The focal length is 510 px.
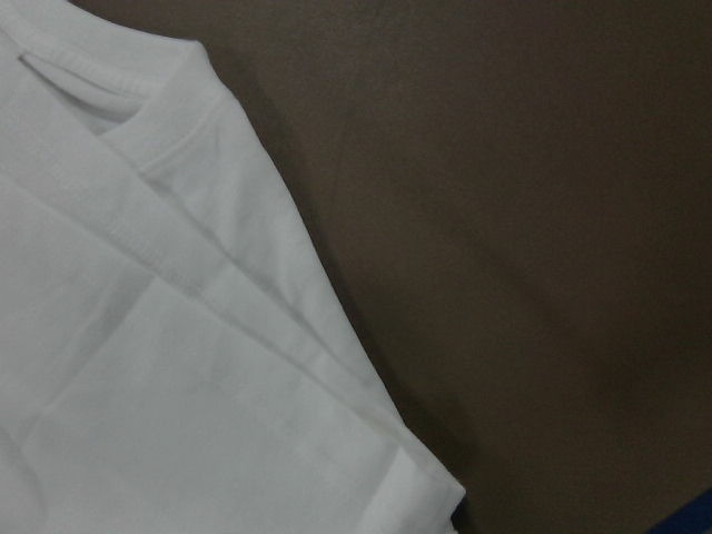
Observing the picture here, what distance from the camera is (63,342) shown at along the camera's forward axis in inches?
7.78

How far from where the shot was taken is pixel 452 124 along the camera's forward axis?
0.627 ft

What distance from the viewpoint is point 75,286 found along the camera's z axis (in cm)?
20.0

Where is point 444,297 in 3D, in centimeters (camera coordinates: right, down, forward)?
(3.1, 1.2, 18.4)

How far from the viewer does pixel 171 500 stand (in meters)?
0.185

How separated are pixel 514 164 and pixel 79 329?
0.575 ft

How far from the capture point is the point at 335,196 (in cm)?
19.3

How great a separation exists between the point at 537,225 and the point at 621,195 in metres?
0.030

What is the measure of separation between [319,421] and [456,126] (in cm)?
11.8

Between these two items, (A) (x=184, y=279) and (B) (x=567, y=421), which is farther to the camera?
(A) (x=184, y=279)

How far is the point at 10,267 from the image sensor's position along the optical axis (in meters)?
0.204

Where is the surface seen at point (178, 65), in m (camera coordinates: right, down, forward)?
(-0.072, -0.080, 0.206)

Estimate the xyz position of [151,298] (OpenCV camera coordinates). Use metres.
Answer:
(-0.078, 0.013, 0.196)

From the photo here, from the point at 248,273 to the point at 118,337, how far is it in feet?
0.183

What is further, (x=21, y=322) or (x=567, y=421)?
(x=21, y=322)

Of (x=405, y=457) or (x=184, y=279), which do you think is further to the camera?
(x=184, y=279)

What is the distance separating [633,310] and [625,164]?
5.2 centimetres

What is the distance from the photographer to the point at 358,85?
7.77 inches

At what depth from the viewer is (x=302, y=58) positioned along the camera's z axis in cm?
20.1

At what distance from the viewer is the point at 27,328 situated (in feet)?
0.656

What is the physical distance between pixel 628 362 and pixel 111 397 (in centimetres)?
18.5
